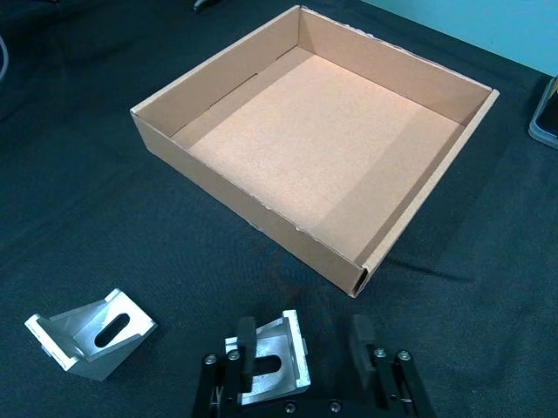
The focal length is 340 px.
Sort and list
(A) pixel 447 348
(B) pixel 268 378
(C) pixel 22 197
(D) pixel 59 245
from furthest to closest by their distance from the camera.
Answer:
(C) pixel 22 197 → (D) pixel 59 245 → (A) pixel 447 348 → (B) pixel 268 378

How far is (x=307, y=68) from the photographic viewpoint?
339 mm

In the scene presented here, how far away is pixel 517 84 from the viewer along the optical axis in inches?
13.24

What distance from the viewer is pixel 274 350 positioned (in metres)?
0.181

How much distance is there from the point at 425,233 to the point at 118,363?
21.0cm

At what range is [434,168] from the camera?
0.892 ft

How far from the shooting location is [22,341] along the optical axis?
0.644 ft

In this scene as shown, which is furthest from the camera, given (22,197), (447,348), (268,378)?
(22,197)

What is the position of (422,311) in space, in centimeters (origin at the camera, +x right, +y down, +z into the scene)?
(8.9, 6.3, 21.1)

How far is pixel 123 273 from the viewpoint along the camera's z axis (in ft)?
0.721

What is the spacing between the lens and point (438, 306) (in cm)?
21.3

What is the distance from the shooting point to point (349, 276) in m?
0.196

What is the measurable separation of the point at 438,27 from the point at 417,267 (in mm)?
316

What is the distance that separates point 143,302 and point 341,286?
0.122 meters

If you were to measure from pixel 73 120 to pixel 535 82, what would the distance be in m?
0.437

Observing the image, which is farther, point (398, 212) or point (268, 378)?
point (398, 212)

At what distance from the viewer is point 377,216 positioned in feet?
0.804

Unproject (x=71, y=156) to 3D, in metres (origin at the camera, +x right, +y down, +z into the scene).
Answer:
(-0.165, -0.043, 0.272)

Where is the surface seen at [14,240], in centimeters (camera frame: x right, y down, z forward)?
(-17.9, 2.1, 23.1)

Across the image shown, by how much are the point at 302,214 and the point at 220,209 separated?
0.059 meters

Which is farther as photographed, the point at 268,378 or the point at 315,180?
the point at 315,180

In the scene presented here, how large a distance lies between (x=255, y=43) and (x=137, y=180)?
0.527 feet
